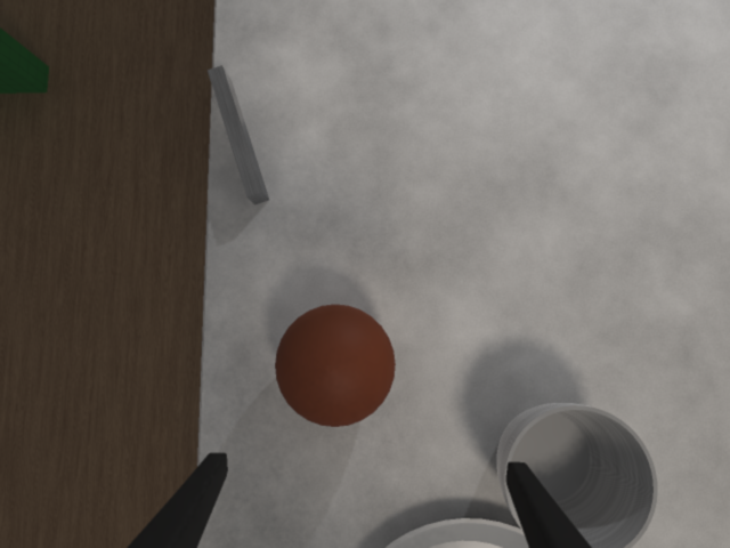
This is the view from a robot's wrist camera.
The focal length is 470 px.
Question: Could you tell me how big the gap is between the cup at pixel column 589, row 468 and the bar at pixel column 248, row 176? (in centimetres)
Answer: 19.9 centimeters

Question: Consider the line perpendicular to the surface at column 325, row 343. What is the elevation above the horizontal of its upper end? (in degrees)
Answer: 67 degrees

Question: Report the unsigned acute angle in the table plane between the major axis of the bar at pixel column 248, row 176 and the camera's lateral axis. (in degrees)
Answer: 71 degrees

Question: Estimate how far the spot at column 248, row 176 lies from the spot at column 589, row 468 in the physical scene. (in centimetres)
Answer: 27.1 centimeters

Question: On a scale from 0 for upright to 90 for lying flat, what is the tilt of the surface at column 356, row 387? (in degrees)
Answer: 61 degrees

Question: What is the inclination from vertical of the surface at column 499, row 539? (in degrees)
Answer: 64 degrees

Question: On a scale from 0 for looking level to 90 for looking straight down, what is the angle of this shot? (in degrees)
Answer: 83 degrees

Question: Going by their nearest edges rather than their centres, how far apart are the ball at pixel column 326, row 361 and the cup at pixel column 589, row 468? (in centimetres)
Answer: 6.6 centimeters

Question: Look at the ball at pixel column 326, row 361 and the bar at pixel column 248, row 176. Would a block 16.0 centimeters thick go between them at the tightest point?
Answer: no

